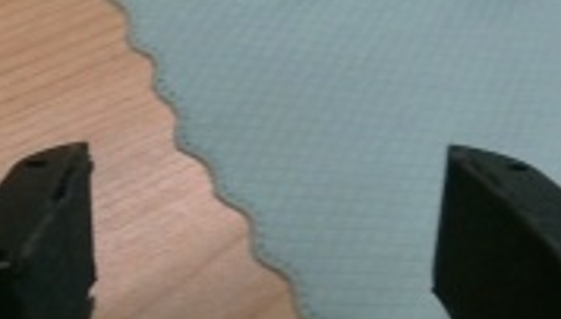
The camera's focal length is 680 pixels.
I need to know: is pixel [373, 307] over 60 millimeters from the camera?
A) Yes
B) No
A
I need to know: is pixel [433, 83] over 100 millimeters from the camera?
A) Yes
B) No
A
I need to know: is pixel [326, 178] over 300 millimeters from the camera?
A) No
B) Yes
A
I need to know: is pixel [187, 48] over 70 millimeters from the camera?
A) Yes
B) No
A
I need to know: is pixel [449, 105] over 300 millimeters from the camera?
A) Yes
B) No
B
I need to know: is pixel [502, 55] over 300 millimeters from the camera?
A) No
B) Yes
A
